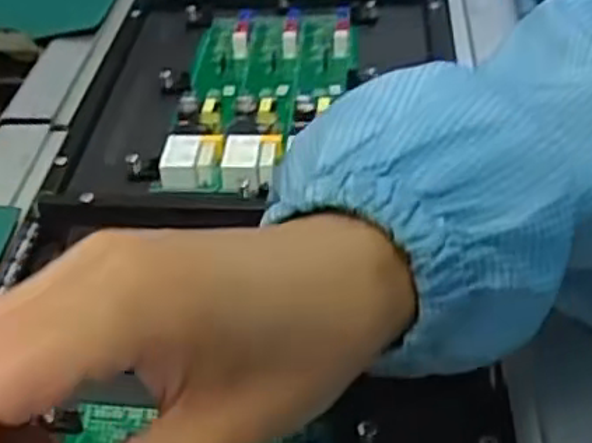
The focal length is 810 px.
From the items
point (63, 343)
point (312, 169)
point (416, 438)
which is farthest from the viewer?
point (416, 438)

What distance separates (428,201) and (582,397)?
0.156 meters

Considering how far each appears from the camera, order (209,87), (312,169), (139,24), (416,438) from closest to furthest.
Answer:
(312,169), (416,438), (209,87), (139,24)

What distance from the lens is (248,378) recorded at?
0.592ft

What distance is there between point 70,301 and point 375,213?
90 millimetres

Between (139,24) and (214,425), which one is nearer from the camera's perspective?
(214,425)

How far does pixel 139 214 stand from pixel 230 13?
25.6 cm

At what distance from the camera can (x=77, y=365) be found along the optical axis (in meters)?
0.152

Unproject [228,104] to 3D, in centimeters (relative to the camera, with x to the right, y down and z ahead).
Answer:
(-4.4, -7.5, 52.2)

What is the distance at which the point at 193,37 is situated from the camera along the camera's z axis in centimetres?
63.1

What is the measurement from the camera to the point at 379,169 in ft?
0.761

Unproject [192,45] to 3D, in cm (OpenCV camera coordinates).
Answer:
(-8.1, -13.6, 63.4)

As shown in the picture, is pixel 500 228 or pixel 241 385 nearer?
pixel 241 385

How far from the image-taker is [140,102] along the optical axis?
2.091 ft

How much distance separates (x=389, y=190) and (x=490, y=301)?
0.133 feet

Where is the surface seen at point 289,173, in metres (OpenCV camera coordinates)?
(-0.003, -0.015, 0.261)

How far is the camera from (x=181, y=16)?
62.0cm

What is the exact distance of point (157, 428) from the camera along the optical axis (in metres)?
0.180

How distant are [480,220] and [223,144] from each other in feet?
0.878

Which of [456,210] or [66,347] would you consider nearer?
[66,347]

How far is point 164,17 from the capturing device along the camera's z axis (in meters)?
0.633

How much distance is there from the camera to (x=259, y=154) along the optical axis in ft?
1.493

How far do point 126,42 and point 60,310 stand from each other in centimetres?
50.6
